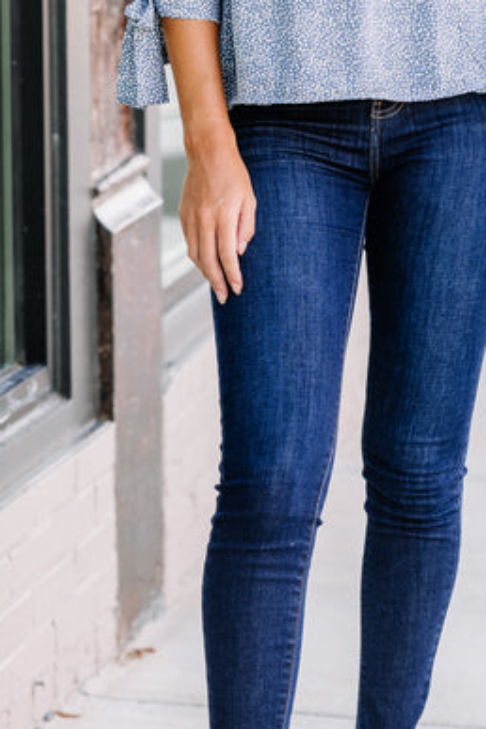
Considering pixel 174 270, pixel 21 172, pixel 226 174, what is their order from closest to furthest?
pixel 226 174
pixel 21 172
pixel 174 270

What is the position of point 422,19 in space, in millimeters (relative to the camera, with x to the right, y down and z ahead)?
(207, -396, 2539)

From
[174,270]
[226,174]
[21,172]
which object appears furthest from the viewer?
[174,270]

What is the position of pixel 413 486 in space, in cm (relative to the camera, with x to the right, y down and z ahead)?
(21, 15, 269)

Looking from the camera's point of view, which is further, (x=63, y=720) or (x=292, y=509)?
(x=63, y=720)

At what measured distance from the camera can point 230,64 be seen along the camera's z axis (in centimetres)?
258

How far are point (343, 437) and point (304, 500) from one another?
271 centimetres

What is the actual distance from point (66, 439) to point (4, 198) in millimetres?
409

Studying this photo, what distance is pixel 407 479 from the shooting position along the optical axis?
268 cm

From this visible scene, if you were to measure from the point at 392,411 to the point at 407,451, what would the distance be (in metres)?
0.05

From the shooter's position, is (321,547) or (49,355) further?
(321,547)

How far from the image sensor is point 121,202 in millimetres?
3724

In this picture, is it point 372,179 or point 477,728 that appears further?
point 477,728

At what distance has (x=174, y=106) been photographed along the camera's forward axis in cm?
478

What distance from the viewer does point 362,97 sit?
252 centimetres

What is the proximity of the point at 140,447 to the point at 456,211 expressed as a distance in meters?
1.41

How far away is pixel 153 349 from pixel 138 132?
0.38 m

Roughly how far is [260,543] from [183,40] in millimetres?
584

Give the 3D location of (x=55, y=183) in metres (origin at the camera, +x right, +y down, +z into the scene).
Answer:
(-0.30, -0.29, 3.55)

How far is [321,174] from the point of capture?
257 cm

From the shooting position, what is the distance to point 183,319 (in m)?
4.30

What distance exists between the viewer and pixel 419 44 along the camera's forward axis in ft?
8.33

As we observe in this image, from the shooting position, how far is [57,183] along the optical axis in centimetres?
356
